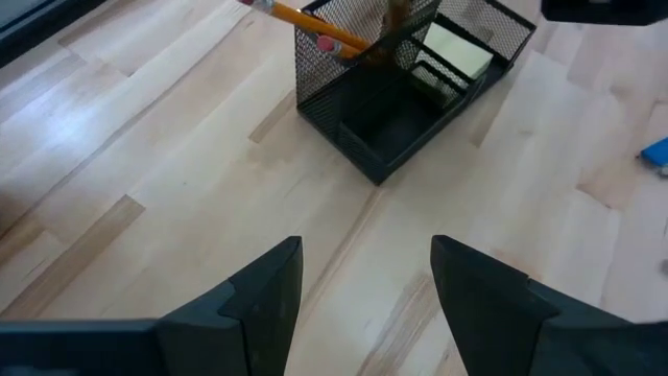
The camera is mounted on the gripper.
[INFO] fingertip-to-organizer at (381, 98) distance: 234 mm
